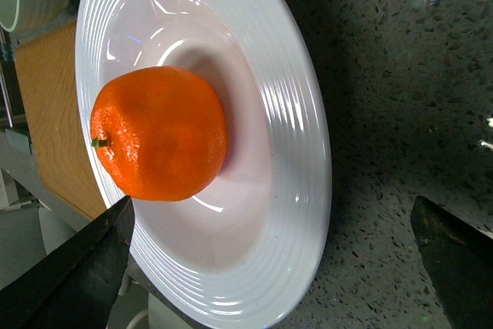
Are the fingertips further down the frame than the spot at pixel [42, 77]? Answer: Yep.
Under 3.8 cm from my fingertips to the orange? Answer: Nope
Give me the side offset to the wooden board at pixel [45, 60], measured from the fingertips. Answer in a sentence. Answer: Taken left-right from the claw, the wooden board is located 22.9 cm to the left.
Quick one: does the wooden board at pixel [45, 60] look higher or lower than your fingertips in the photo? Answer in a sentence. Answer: The wooden board at pixel [45, 60] is higher in the photo.
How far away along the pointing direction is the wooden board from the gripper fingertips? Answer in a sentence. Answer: Looking down the gripper's axis, the fingertips are behind the wooden board by 29.4 cm.
